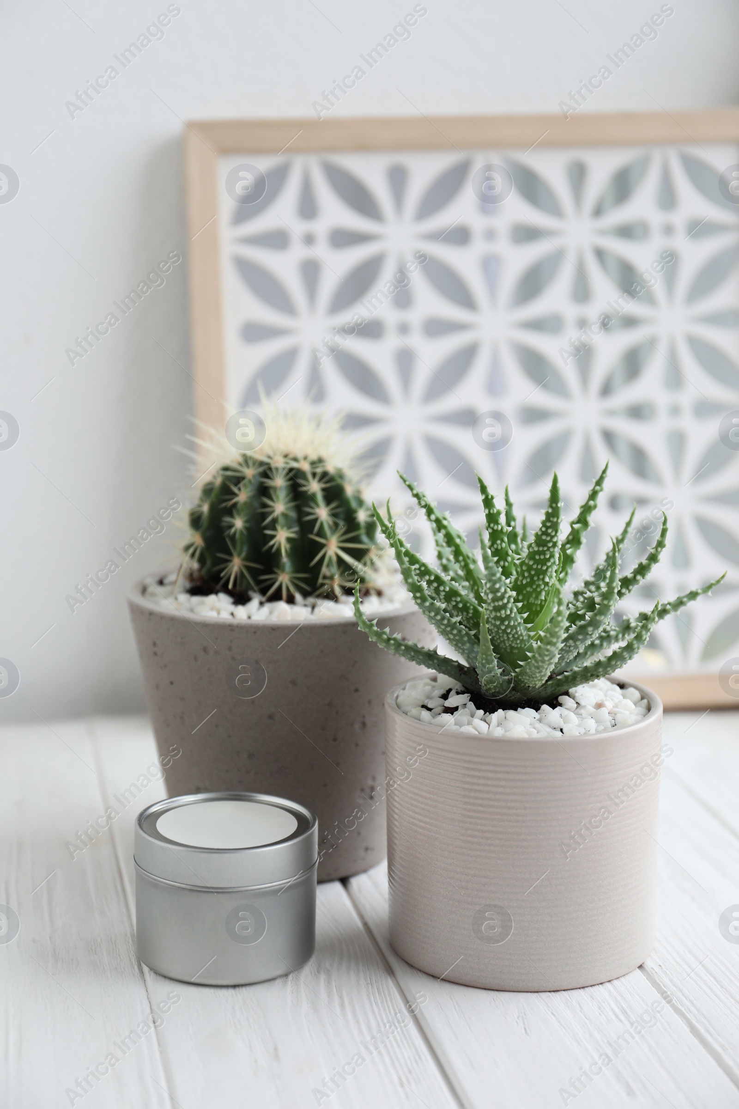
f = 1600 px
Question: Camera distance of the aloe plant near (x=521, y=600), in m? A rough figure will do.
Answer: 0.57

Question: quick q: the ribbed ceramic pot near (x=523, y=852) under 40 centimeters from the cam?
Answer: No.

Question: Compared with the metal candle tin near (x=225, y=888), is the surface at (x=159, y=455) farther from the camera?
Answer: Yes.

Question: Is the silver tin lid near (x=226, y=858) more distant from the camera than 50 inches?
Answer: No.

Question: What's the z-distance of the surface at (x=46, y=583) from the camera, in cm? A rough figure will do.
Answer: 84

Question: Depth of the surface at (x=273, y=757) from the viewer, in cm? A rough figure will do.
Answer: 63

